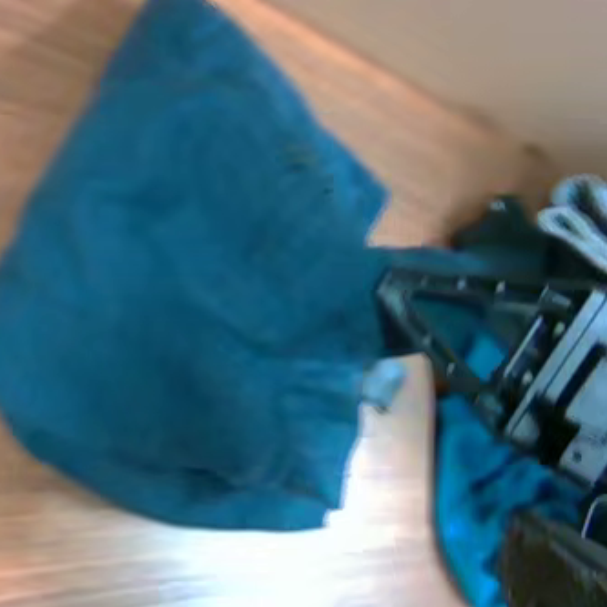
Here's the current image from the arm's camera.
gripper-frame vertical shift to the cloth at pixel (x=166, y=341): Down by 3.1 inches
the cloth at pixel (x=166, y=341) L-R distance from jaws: Left by 1.1 inches
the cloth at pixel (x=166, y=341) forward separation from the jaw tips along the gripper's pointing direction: 8.6 inches
